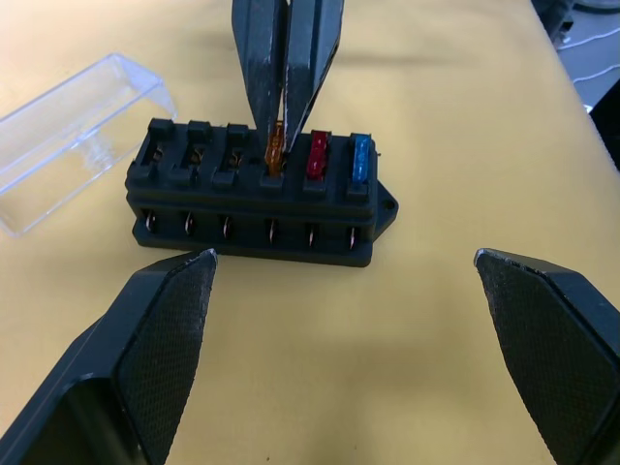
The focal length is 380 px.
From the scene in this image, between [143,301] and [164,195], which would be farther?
[164,195]

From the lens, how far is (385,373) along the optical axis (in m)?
0.12

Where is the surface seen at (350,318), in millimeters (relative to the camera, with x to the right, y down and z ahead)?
(15, 31, 132)

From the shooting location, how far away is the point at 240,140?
0.462 ft

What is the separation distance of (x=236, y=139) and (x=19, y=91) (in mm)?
142

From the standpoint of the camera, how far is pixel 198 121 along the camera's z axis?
0.14 m

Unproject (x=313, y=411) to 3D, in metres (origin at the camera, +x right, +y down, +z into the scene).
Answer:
(0.002, 0.055, 0.114)

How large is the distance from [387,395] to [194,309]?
67mm

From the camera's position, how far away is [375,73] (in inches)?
8.15

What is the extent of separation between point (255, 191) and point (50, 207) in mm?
95

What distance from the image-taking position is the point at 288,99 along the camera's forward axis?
121mm

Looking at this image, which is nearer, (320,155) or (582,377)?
(582,377)

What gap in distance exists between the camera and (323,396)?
11.7 centimetres

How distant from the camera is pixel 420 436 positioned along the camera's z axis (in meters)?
0.11

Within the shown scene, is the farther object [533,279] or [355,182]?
[355,182]

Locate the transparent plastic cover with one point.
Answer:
(68,135)

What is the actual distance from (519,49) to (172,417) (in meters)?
0.25

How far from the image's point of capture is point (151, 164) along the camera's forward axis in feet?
0.45
